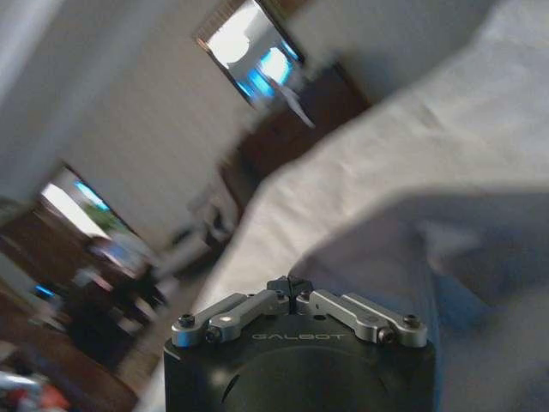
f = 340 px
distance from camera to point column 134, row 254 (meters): 3.7
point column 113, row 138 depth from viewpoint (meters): 4.0
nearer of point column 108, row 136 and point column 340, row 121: point column 340, row 121
